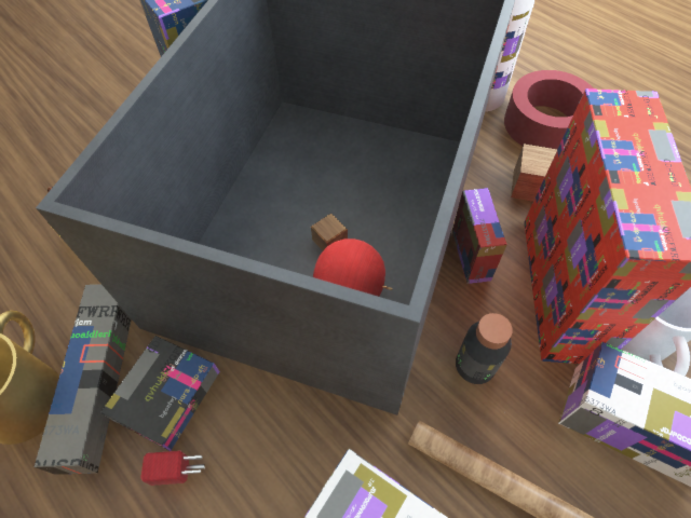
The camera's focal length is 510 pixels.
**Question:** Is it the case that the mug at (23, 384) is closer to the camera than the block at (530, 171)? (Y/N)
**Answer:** Y

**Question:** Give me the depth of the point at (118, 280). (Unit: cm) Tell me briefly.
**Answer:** 46.3 cm from the camera.

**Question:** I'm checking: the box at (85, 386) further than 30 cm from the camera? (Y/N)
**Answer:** Y

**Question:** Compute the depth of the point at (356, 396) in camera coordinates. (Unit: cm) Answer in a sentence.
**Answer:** The depth is 51.2 cm.

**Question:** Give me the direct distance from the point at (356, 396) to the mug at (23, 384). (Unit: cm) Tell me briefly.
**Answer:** Roughly 31.0 cm.

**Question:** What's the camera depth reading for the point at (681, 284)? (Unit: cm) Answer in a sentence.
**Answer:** The depth is 39.5 cm.

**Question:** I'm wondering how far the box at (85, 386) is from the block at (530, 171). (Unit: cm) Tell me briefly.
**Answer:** ~54.6 cm

